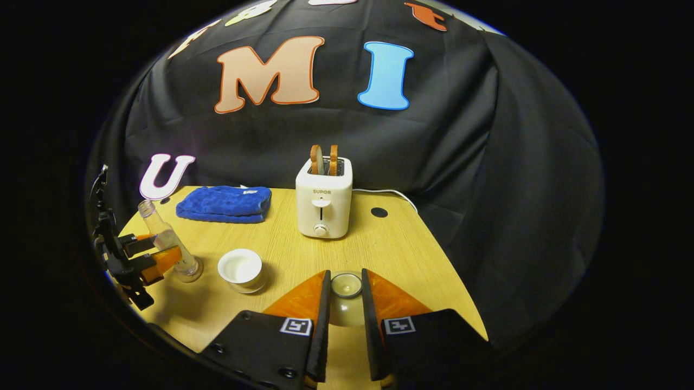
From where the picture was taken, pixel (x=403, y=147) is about 0.543 metres away.
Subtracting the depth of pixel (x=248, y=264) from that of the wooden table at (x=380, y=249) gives 0.136 metres.
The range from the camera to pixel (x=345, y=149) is 0.569 metres.
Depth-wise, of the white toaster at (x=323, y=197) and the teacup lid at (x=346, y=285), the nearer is the teacup lid.
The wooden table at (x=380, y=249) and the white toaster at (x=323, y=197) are 0.201 metres apart.
